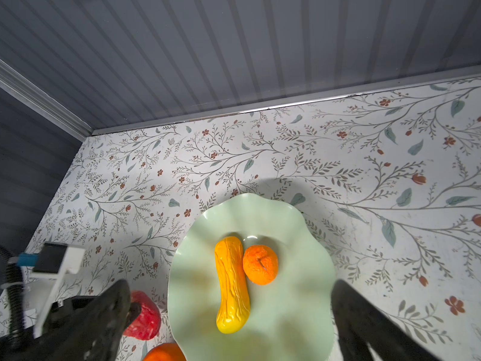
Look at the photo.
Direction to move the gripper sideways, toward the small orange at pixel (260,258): right.
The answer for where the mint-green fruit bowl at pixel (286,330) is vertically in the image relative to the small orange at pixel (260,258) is down.
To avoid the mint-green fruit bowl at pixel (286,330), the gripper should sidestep left.
